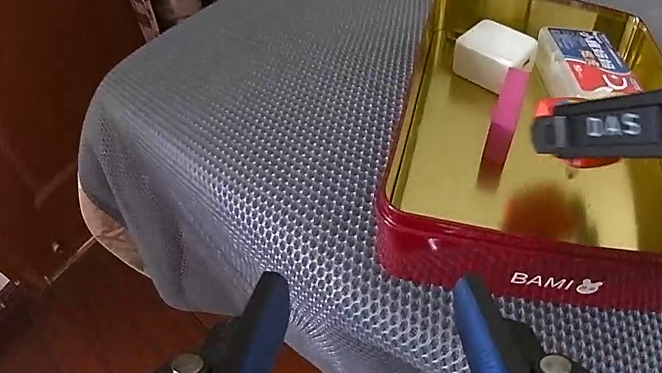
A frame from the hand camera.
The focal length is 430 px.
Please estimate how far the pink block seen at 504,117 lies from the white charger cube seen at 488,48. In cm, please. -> 7.2 cm
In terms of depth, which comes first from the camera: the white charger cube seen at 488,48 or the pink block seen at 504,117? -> the pink block
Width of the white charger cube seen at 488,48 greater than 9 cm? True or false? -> false
